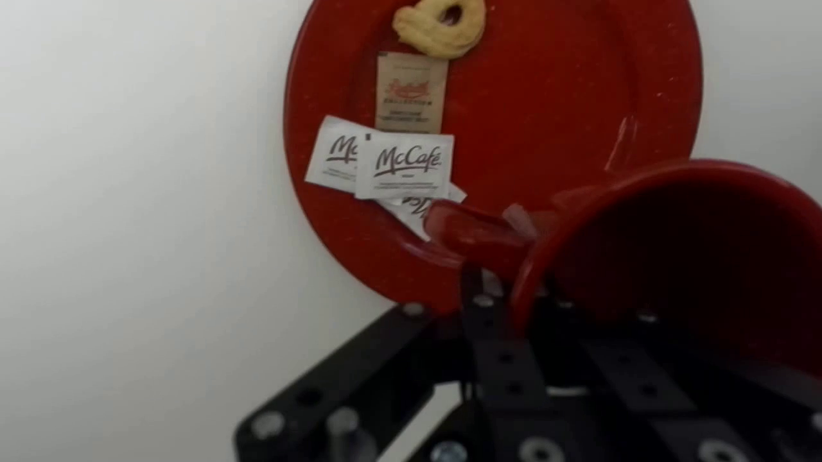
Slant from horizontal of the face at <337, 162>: 6°
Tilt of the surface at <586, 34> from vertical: 80°
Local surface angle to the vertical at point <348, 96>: 63°
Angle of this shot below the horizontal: 70°
